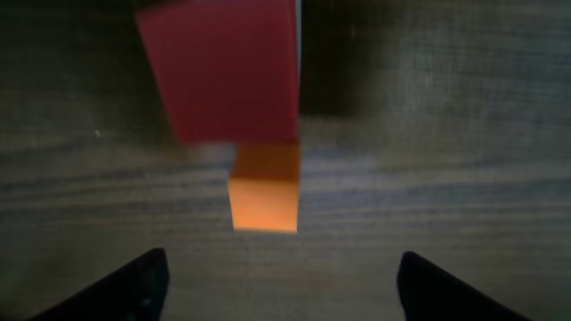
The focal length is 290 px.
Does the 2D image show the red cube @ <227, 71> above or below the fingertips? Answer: above
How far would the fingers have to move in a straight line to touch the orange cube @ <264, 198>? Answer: about 2.4 cm
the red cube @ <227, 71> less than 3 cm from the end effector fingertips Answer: no
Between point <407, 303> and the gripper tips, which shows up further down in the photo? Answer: point <407, 303>
